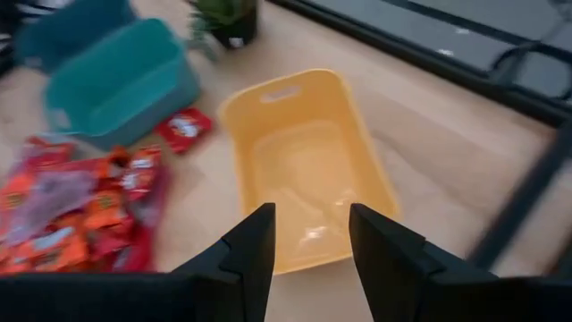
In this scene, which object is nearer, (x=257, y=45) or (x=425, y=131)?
(x=425, y=131)

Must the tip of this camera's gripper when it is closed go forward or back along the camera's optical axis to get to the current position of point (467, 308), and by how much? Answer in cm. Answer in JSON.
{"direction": "back", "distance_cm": 6.2}

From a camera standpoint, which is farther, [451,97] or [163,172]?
[163,172]

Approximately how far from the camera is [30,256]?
1.139 ft

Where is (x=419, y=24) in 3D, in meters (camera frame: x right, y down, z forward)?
(0.192, -0.203, 0.420)

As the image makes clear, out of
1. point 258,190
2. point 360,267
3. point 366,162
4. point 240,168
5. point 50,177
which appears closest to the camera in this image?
point 360,267

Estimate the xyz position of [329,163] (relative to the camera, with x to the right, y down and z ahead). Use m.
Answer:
(0.050, 0.000, 0.350)

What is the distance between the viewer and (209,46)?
0.496 metres

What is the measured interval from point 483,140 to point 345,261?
0.208 meters

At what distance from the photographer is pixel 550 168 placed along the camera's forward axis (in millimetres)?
281

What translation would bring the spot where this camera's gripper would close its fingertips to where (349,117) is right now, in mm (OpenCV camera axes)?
(56, -68, 200)

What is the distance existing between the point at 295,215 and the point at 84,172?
0.304m

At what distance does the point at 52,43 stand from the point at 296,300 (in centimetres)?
63.5

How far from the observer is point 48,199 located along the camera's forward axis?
1.264ft

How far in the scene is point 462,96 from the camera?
355 mm

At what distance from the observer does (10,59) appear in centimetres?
60.9

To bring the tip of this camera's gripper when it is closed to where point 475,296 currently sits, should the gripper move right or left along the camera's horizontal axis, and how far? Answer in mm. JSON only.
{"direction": "right", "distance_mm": 19}

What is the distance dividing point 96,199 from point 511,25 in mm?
621

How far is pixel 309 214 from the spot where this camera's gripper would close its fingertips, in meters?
0.222

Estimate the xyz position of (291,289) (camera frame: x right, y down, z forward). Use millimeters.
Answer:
(4, 129, 297)

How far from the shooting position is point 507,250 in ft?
0.882

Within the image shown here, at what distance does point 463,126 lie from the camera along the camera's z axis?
33.8 centimetres

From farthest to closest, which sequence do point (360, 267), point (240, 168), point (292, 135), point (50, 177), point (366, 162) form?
point (50, 177) → point (292, 135) → point (240, 168) → point (366, 162) → point (360, 267)

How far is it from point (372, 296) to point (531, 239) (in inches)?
10.90

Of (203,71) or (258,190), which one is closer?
(258,190)

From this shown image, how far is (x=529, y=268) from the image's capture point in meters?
0.260

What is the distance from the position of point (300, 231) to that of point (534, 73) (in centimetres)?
33.6
